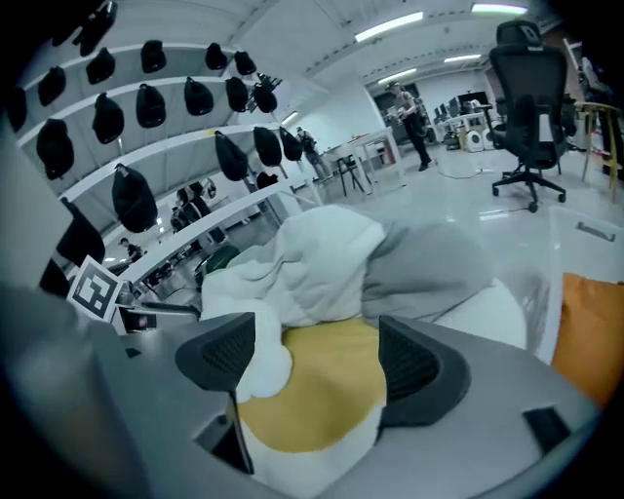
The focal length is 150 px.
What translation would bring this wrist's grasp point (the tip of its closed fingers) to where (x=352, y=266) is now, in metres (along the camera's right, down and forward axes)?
(0.077, -0.012, 0.155)

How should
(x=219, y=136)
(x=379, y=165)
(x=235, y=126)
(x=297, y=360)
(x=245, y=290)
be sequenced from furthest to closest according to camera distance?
(x=379, y=165)
(x=235, y=126)
(x=219, y=136)
(x=245, y=290)
(x=297, y=360)

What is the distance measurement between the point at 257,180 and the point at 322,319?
1141 millimetres

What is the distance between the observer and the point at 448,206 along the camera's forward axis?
90.4 cm

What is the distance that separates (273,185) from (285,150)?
1.137 feet

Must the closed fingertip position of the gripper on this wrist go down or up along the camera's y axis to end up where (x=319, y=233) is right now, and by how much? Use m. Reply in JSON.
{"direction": "up", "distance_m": 0.072}

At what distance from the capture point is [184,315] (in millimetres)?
169

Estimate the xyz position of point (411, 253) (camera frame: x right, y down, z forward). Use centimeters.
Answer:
(17.5, 1.8, 23.6)

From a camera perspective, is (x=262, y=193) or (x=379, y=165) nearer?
(x=262, y=193)

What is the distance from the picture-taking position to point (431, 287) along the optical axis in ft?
0.712

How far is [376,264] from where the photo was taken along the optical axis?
0.947ft

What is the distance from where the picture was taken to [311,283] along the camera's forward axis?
0.911 ft

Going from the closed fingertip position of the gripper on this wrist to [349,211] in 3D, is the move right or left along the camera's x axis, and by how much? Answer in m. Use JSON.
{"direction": "right", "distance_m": 0.076}

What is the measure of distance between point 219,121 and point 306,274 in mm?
1612

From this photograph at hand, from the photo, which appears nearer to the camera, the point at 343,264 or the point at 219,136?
the point at 343,264

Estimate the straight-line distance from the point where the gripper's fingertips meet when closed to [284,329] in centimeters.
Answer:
38.0

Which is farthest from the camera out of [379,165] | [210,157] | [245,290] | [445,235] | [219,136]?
[379,165]

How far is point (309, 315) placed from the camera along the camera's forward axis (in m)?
0.361

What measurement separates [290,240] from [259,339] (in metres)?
0.246

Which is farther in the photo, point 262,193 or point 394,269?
point 262,193

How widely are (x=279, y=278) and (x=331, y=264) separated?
0.137m

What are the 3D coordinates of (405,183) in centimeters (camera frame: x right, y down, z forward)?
(121.2, -79.8, 170.7)

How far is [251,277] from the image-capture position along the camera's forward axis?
363 millimetres

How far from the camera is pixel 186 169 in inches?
28.31

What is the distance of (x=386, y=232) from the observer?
270 mm

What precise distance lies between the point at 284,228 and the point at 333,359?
1.024ft

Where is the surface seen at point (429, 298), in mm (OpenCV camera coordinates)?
(213, 101, 223)
